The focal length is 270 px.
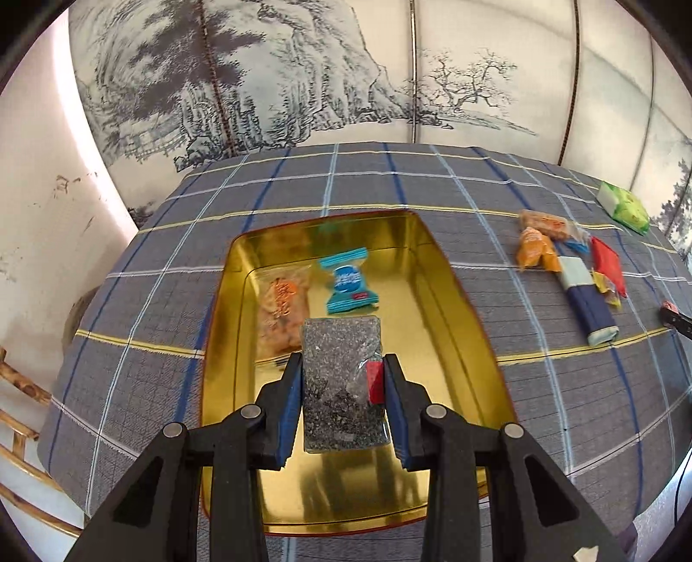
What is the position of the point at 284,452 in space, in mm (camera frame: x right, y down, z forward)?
(-18, 47, 67)

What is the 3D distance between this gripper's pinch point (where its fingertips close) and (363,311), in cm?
10.1

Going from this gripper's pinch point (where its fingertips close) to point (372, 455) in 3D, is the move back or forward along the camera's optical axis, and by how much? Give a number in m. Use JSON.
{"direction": "forward", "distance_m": 0.021}

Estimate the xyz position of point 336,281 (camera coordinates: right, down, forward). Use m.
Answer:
(-0.007, -0.010, 0.220)

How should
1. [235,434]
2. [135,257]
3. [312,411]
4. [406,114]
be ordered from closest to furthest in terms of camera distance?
[235,434] → [312,411] → [135,257] → [406,114]

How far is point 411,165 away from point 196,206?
1.270 feet

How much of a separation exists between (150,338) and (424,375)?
0.265m

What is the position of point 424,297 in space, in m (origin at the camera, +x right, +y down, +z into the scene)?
(0.073, 0.003, 0.233)

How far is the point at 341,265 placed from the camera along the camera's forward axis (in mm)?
229

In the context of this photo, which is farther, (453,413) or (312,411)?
(312,411)

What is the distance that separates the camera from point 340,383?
103mm

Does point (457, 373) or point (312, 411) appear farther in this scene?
point (457, 373)

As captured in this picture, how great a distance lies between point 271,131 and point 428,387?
0.689m

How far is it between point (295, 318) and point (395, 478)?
13.8 centimetres

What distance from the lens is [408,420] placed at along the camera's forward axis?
0.073 meters

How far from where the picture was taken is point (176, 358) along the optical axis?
206 mm

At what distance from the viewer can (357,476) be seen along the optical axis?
143 mm

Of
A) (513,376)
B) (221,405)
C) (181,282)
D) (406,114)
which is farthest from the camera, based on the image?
(406,114)

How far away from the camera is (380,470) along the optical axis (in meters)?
0.145

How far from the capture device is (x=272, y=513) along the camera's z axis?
12.7 cm

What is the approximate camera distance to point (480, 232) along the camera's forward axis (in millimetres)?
291

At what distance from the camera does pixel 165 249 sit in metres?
0.319

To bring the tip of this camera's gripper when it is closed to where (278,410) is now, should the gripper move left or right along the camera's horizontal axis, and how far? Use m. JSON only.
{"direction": "left", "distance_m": 0.021}

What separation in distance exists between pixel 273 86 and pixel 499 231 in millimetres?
601

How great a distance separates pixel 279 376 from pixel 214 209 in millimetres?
310

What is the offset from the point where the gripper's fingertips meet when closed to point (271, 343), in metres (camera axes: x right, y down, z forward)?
(-0.055, 0.003, 0.065)

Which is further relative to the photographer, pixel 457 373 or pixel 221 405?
pixel 457 373
